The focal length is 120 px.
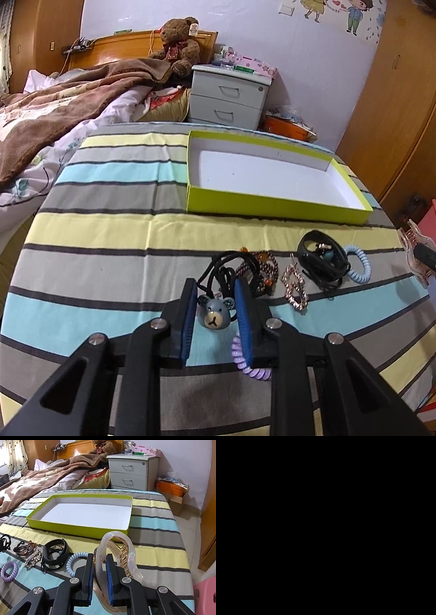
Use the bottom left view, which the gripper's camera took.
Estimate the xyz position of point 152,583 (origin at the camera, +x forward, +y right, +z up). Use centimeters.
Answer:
(16.4, 7.2, -8.8)

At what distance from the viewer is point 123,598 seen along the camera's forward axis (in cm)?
6.2

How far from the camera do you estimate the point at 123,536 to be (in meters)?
0.142

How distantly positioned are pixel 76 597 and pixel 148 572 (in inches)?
5.93

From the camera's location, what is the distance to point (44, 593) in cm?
5.9

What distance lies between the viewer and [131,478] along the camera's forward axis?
0.993 meters

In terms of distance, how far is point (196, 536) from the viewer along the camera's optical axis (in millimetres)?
888

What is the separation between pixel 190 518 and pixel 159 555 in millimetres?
1234

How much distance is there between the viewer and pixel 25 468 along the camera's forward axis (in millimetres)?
2034

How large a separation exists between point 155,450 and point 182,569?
3.991ft

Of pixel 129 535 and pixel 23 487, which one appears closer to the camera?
pixel 129 535

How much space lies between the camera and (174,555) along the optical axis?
20.0 cm

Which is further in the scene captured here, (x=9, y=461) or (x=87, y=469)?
(x=9, y=461)

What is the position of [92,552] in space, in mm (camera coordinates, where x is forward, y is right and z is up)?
(223, -29, -47)

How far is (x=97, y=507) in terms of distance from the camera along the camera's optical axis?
1.154 feet

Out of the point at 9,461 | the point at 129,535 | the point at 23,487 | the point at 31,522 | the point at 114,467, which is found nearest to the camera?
the point at 129,535

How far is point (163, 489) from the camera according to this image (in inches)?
42.35

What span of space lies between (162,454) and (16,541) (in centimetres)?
146.7

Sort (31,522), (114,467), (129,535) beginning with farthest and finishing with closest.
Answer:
(114,467), (31,522), (129,535)

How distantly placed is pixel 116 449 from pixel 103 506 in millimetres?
1226

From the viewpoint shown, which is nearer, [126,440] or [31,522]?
[31,522]

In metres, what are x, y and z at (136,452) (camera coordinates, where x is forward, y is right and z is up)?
(1.037, 0.310, 0.782)

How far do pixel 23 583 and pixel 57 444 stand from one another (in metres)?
2.409
